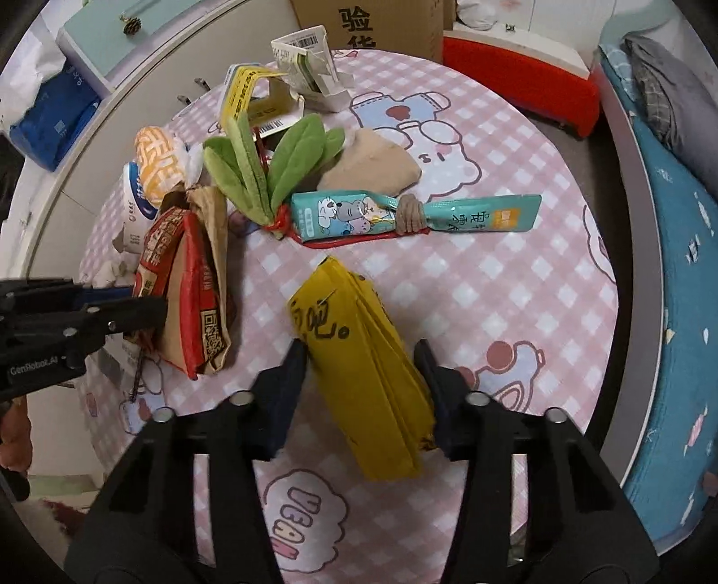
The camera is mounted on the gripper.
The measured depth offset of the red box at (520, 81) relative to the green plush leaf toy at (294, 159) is 68.6 cm.
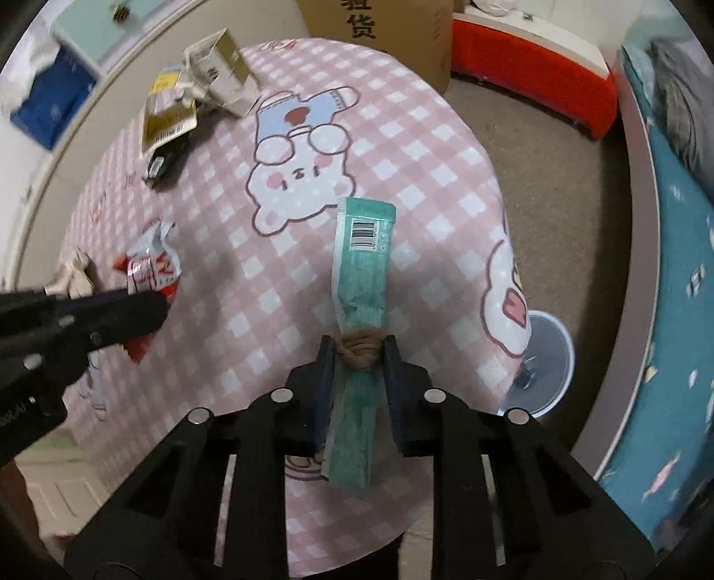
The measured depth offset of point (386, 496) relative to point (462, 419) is 4.6 cm.
